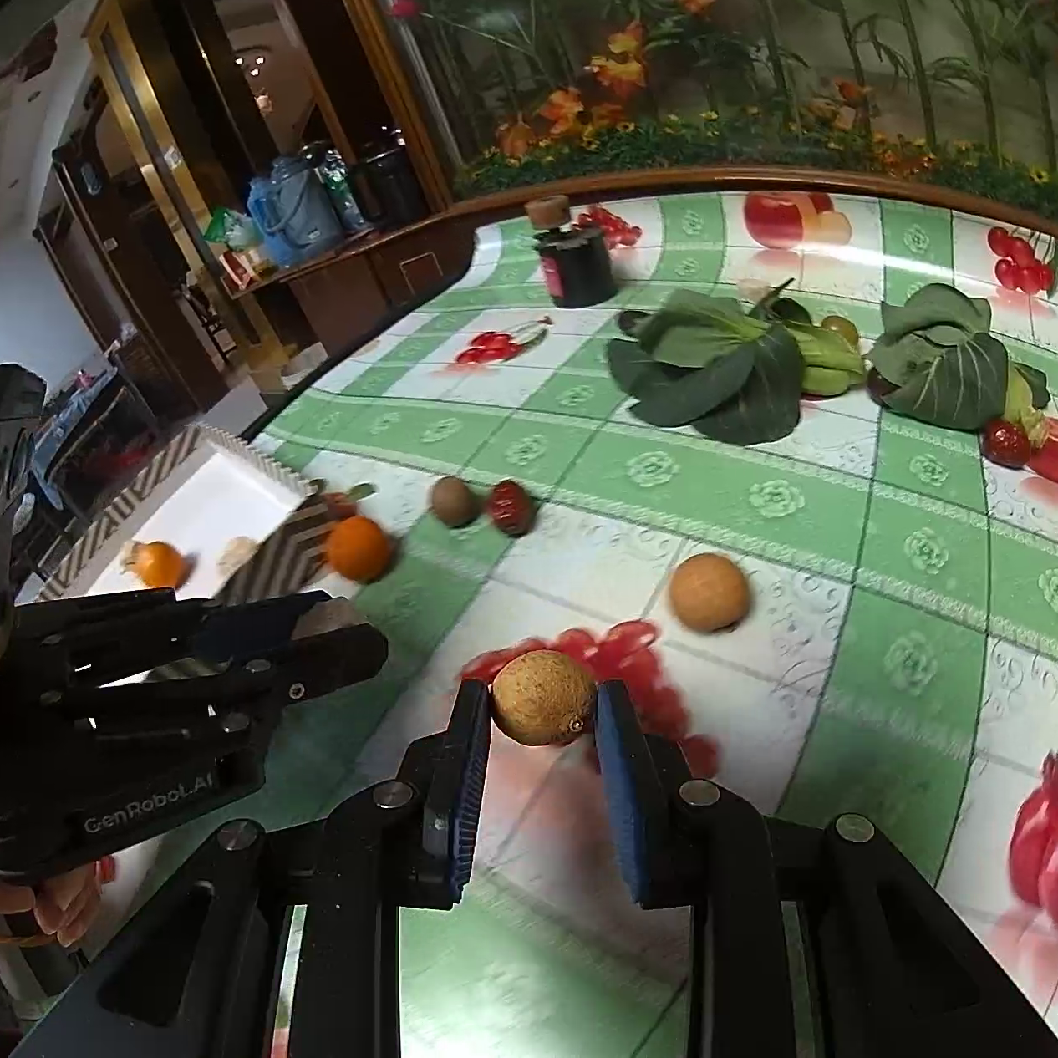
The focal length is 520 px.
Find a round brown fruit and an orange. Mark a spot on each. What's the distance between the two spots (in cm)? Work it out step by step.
Round brown fruit: pixel (545, 689), depth ≈ 11.2 cm
Orange: pixel (359, 546), depth ≈ 22.3 cm
Offset in the image plane ≈ 8.8 cm
Depth offset = 22.3 − 11.2 = 11.1 cm
Straight-line distance = √(offset in the image plane² + depth offset²) = √(8.8² + 11.1²) = 14.2 cm
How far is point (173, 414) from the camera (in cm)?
312.2
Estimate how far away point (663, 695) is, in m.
0.16
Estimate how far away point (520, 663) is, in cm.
12.1
